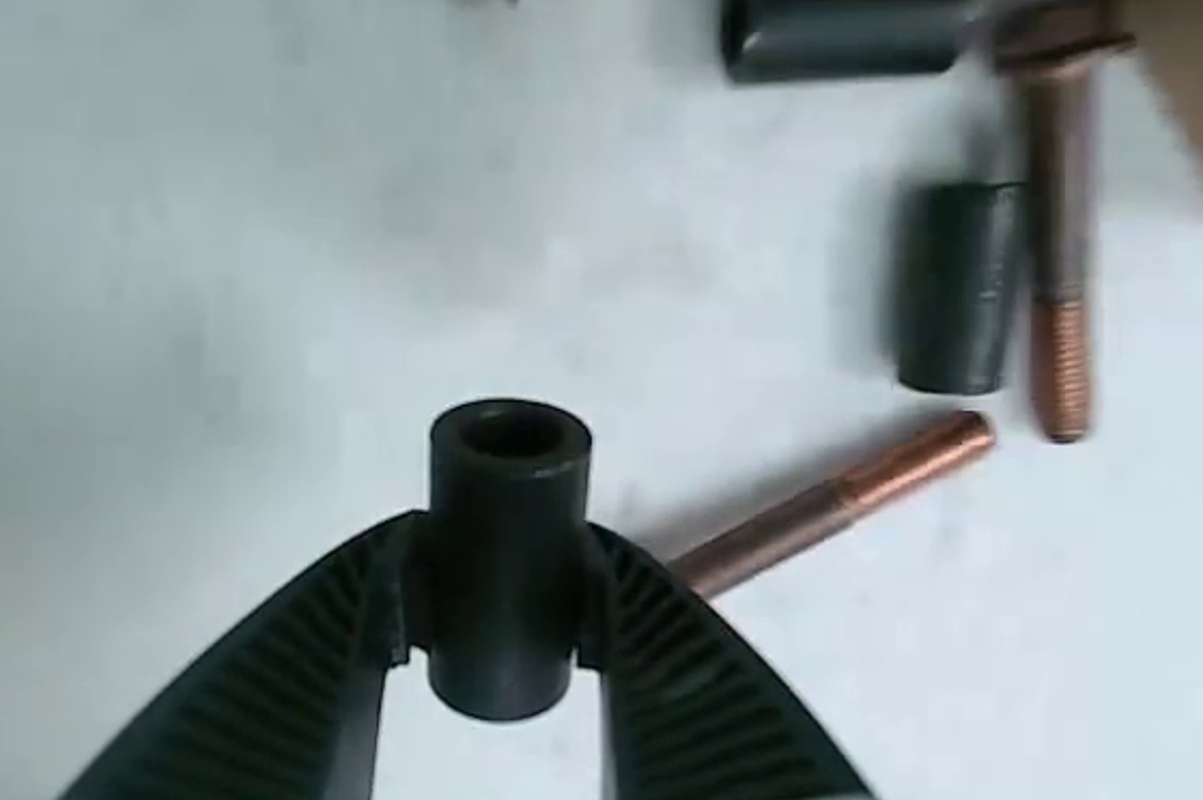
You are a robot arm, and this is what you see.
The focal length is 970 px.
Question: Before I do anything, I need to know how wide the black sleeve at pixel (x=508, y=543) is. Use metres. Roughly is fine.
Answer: 0.02 m.

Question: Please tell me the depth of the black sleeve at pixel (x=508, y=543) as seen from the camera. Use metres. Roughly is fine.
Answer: 0.12 m.

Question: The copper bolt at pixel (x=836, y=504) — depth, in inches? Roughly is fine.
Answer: 7 in.

